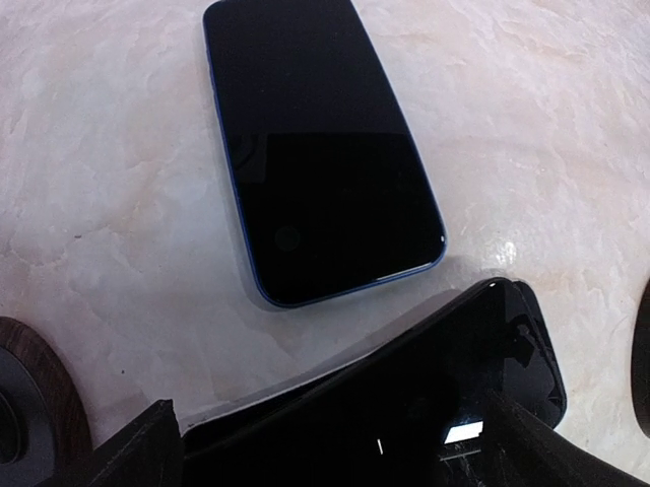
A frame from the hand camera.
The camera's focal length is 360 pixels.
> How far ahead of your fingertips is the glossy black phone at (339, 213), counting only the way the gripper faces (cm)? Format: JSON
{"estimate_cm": 5.5}
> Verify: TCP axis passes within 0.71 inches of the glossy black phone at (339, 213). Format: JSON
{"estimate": false}
